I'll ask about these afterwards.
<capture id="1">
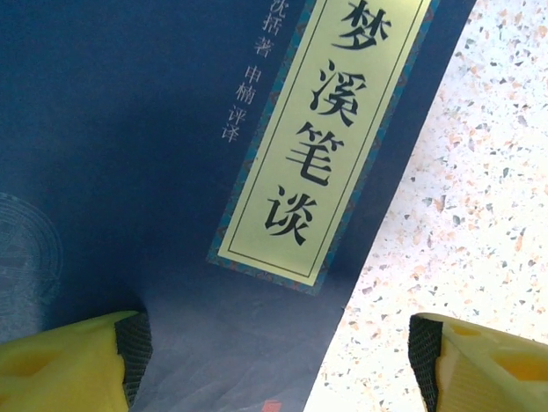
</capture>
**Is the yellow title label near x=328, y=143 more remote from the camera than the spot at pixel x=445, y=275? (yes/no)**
No.

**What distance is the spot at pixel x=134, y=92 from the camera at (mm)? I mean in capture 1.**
89 millimeters.

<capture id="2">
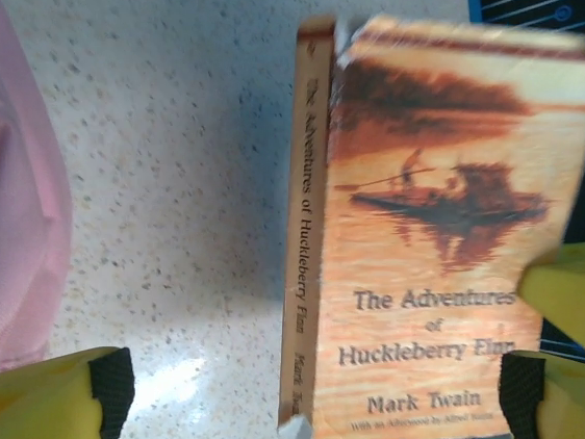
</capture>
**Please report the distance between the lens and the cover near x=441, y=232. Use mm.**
161 millimeters.

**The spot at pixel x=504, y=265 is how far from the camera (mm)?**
170 millimeters.

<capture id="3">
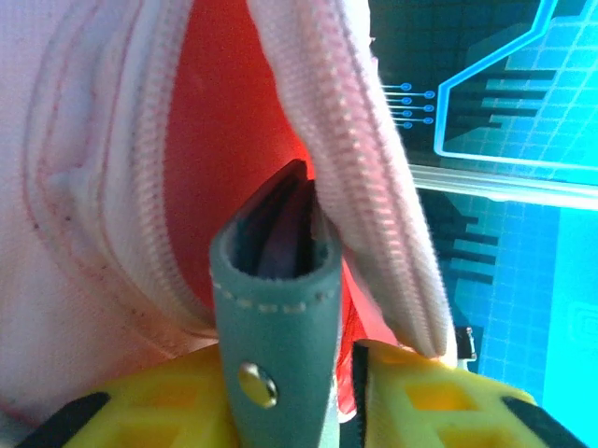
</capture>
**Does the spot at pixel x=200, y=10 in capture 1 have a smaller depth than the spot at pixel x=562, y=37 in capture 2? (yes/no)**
Yes.

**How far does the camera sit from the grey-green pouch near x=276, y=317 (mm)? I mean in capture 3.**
49 millimeters.

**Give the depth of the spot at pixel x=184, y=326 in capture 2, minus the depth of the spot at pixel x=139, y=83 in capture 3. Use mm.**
177 millimeters.

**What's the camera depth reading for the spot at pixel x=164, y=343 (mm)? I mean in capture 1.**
101 millimeters.

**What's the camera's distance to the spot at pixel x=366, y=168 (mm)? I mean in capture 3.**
60 millimeters.

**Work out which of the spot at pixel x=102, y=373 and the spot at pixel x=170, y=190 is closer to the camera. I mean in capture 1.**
The spot at pixel x=102, y=373.

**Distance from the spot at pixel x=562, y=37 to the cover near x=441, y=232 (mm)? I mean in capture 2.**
85 millimeters.

